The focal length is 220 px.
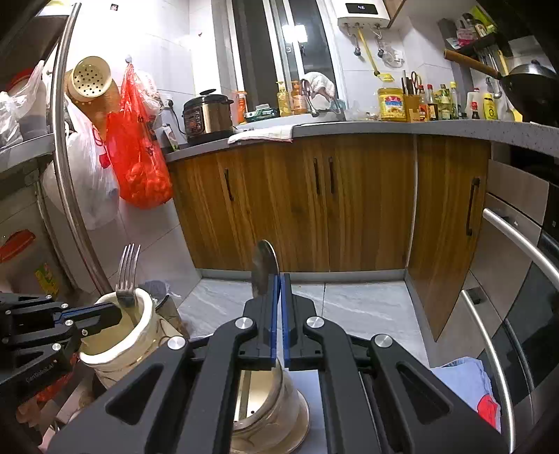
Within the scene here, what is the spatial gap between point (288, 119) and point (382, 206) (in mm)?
850

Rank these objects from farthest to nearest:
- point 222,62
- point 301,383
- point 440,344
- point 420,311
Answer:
point 222,62
point 420,311
point 440,344
point 301,383

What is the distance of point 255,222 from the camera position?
102.3 centimetres

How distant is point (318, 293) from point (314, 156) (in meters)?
0.66

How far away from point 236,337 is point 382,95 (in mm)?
1335

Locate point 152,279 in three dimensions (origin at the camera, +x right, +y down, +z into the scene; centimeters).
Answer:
(-60.9, 24.5, 90.6)

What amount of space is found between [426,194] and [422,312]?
0.47 metres

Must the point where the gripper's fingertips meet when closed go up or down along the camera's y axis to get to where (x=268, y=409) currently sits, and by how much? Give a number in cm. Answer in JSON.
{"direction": "down", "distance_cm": 6.3}

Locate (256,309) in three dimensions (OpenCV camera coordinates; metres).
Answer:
(-0.009, 0.036, 0.091)

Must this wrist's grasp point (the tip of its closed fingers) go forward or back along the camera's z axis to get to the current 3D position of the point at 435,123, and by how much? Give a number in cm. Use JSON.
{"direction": "forward", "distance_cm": 32.9}

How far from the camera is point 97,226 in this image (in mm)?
543

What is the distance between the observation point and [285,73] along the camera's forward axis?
49.97 inches

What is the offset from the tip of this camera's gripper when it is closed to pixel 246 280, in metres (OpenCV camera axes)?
(-0.180, 0.264, 1.085)

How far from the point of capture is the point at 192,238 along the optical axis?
3.791ft

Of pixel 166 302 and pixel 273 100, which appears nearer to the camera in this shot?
pixel 166 302

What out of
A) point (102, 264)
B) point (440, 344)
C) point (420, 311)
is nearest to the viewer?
point (440, 344)

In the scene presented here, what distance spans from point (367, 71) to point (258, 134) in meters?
0.93

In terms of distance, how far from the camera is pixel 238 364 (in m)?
0.06

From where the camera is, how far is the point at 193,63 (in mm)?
1088

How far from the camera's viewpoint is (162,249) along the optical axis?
99.1 cm

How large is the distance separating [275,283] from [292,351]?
0.151 feet

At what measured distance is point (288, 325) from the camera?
79mm

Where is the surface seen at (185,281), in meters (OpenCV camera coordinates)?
(-0.535, 0.306, 1.156)

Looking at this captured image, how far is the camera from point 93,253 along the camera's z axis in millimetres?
333

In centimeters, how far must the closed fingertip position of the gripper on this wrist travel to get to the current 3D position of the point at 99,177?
68.5

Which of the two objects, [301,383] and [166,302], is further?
[166,302]
